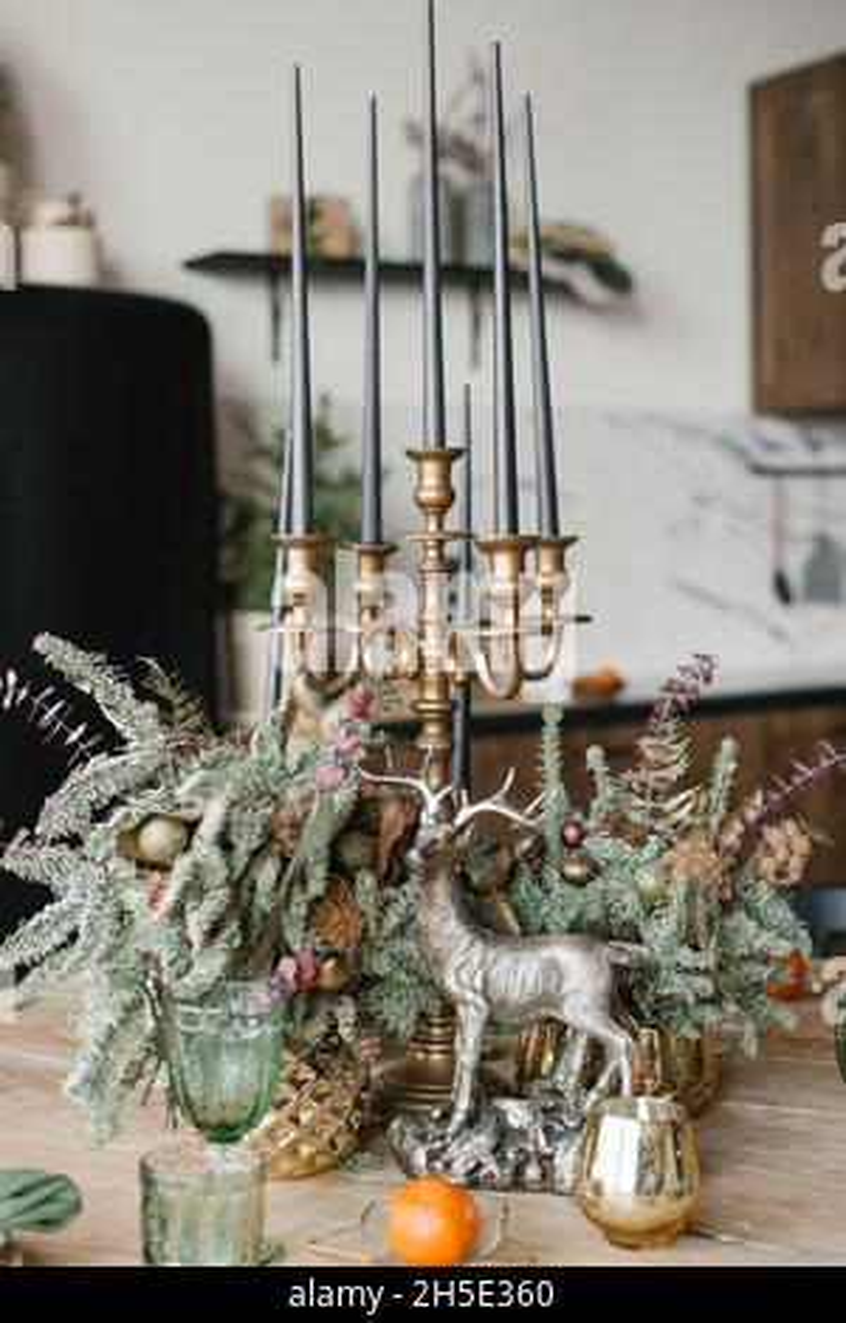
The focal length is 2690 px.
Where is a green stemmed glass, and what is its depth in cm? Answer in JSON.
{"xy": [227, 1073], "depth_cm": 163.3}
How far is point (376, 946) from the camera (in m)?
1.784
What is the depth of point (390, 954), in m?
1.791
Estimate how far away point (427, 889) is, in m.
1.742
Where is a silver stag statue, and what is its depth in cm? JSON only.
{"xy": [503, 957], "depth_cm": 174.0}
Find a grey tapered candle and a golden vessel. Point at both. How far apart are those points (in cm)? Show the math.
Grey tapered candle: pixel (503, 320), depth ≈ 177.1 cm
Golden vessel: pixel (638, 1172), depth ≈ 159.5 cm
Gap in the image plane ≈ 53.3 cm
Depth gap = 177.1 − 159.5 = 17.6 cm
Total distance = √(gap in the image plane² + depth gap²) = √(53.3² + 17.6²) = 56.1 cm
